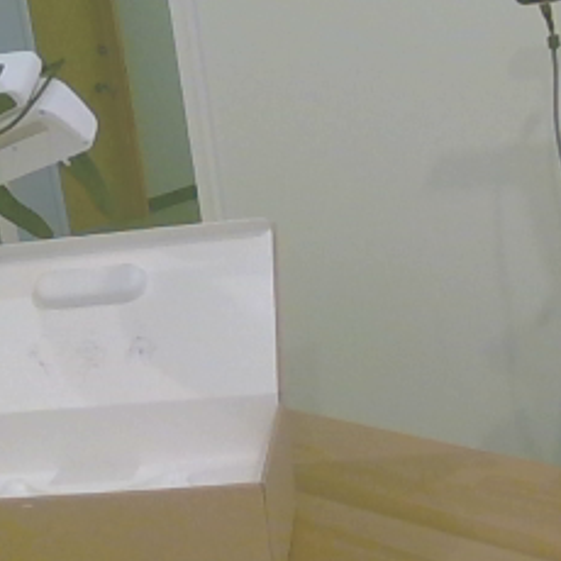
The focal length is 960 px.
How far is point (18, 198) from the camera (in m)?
1.047
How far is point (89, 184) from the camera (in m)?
1.006
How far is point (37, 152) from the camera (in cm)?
96.9
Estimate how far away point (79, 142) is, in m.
0.954
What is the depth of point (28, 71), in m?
0.912
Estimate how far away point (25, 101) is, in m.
0.904
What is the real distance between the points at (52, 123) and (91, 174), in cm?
8.6
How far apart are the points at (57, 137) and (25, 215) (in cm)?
13.4
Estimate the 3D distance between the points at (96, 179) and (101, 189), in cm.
1.3
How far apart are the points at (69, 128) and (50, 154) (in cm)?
4.8
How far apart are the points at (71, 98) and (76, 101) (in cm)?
0.6
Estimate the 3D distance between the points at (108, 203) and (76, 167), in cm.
6.3
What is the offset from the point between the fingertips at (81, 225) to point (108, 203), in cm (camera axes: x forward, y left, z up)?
-3.4, -3.5, 2.2
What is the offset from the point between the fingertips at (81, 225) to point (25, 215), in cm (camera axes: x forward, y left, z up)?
-1.8, 5.8, 1.0
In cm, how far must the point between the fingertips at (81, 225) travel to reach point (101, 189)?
6.5
